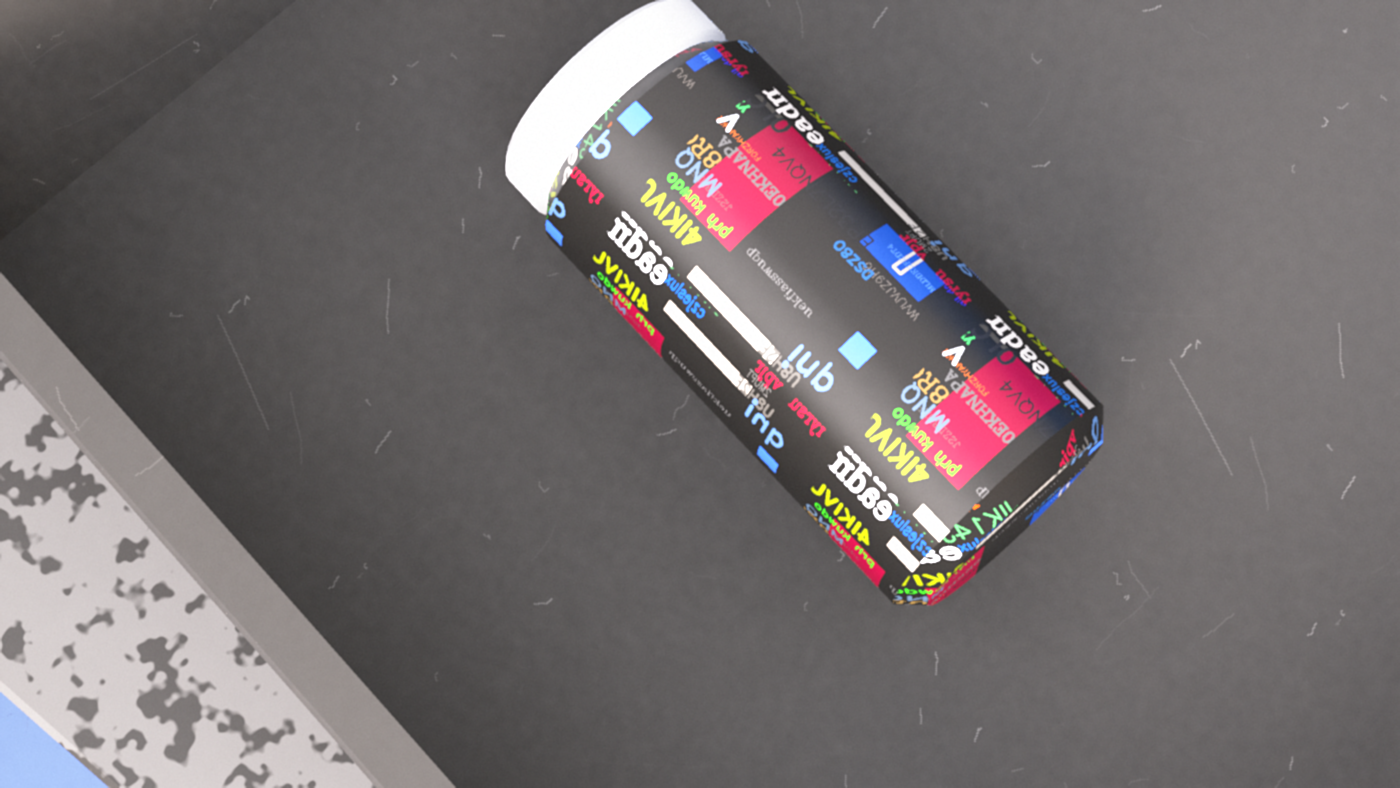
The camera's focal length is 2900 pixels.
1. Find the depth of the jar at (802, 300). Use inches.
~26.5 inches
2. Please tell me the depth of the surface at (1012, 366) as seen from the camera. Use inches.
~26.5 inches
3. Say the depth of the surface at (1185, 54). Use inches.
~30.1 inches
